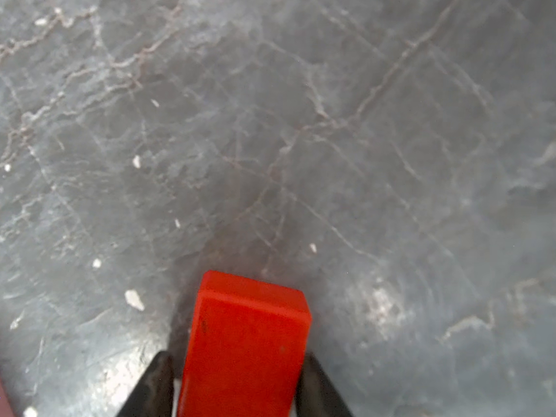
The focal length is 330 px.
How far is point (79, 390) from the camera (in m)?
0.102
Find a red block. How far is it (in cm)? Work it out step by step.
Position in the image: (250, 325)
Edge pixels: (184, 370), (294, 390)
Span in the image = sqrt((294 - 184)^2 + (390 - 370)^2) = 112 px
Actual span: about 2.8 cm
Depth = focal length * actual span / span in the image = 330 * 2.8 / 112 = 8.2 cm
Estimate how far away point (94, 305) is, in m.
0.098
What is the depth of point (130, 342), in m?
0.099
